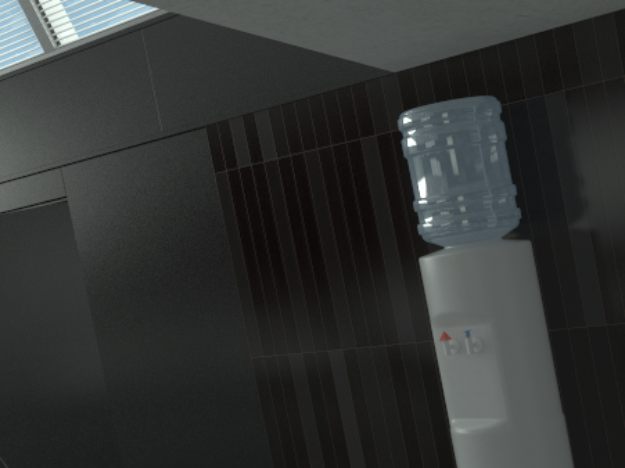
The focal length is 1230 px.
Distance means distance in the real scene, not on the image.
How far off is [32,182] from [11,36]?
30.4 inches

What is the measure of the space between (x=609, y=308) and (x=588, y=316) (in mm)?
88

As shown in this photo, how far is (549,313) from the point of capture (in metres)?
4.79

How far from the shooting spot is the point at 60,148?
6.38 m

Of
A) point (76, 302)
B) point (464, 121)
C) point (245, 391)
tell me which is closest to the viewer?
point (464, 121)

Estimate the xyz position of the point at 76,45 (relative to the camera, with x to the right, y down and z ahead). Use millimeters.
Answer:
(-1194, -956, 6233)

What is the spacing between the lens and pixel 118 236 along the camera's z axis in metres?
6.22

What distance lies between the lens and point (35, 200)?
658 cm

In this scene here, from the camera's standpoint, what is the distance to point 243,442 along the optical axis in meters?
5.86

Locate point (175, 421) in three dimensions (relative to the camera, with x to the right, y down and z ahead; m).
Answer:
(-0.69, 0.95, 6.13)

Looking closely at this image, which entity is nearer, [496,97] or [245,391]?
[496,97]

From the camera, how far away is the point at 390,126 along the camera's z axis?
5140 mm

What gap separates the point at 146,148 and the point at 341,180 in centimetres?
120

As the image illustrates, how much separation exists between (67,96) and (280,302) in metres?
1.68

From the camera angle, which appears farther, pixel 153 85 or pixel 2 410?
pixel 2 410

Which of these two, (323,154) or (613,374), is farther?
(323,154)

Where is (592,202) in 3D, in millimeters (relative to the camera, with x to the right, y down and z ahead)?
(1019, -109, 4638)

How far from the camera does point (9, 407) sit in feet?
22.0

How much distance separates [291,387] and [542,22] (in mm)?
1996

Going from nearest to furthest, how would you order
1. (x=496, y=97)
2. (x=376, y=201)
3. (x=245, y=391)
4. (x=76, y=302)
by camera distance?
(x=496, y=97), (x=376, y=201), (x=245, y=391), (x=76, y=302)

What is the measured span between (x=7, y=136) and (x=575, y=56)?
3.29m

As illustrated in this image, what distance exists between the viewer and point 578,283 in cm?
470

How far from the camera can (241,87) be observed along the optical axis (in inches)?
220
